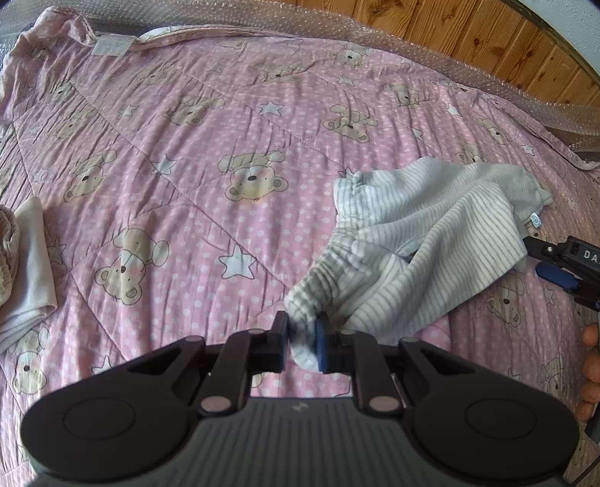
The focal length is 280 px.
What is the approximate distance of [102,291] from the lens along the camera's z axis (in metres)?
0.177

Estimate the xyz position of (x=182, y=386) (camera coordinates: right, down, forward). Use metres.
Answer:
(-0.032, 0.039, 0.066)

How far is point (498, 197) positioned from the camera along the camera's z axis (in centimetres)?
18.9

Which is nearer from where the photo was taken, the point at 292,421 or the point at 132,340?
the point at 292,421

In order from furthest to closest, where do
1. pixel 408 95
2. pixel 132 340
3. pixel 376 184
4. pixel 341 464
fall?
pixel 408 95, pixel 376 184, pixel 132 340, pixel 341 464

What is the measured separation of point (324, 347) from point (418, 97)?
0.396 m

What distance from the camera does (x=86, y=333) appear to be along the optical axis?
15.9 cm

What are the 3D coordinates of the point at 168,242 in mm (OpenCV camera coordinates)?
(-102, -1, 204)

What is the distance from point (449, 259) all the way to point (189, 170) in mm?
226

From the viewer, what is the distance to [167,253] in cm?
20.0

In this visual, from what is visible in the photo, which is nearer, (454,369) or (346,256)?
(454,369)

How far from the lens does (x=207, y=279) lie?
196 millimetres

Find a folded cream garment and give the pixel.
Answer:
(27, 262)

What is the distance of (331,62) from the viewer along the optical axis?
0.365 meters

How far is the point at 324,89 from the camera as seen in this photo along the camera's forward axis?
325 mm

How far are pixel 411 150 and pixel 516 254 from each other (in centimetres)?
16.2

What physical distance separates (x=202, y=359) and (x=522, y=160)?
19.89 inches

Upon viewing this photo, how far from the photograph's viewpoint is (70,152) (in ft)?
0.769

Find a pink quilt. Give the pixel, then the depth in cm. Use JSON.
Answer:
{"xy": [208, 179], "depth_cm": 23.8}
